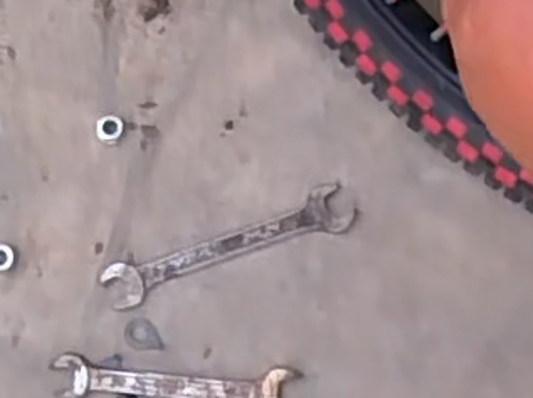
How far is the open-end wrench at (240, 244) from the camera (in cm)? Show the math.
Edge pixels: (106, 290), (353, 203)
True span across the view ~ 16.1 cm
Apparent span = sqrt((353 - 106)**2 + (290 - 203)**2) = 262 px
Focal length ~ 1020 px
Distance from the camera = focal length * true span / apparent span = 1020 * 16.1 / 262 = 62.7 cm
